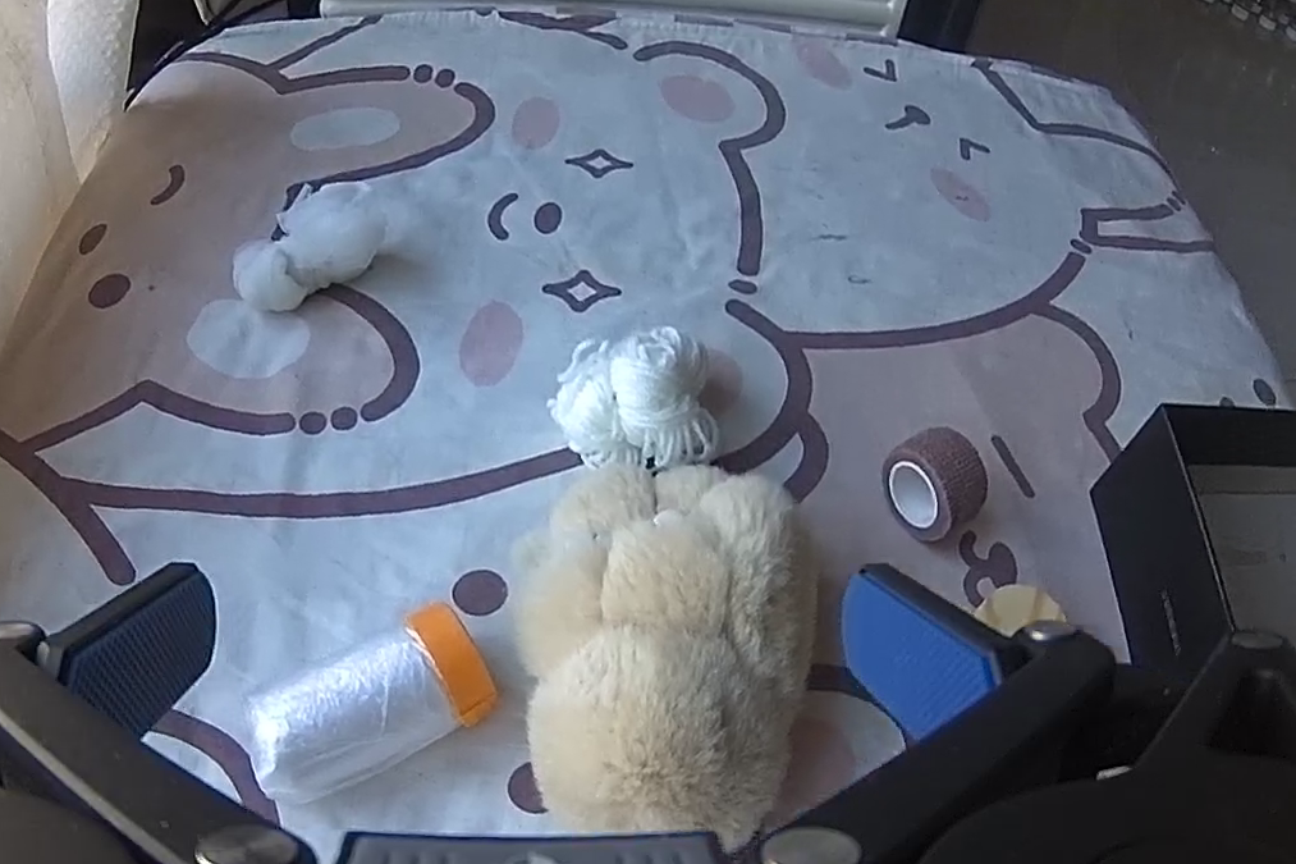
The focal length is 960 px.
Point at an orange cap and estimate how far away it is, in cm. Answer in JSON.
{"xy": [453, 664], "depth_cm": 31.0}
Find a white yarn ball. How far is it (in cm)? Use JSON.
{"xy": [641, 396], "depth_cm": 37.8}
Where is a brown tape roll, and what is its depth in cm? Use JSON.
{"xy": [935, 479], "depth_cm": 35.9}
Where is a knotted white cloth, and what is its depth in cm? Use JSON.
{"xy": [319, 261], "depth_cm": 44.9}
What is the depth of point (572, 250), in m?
0.491
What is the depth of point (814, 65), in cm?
60.5
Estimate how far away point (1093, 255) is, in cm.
50.4
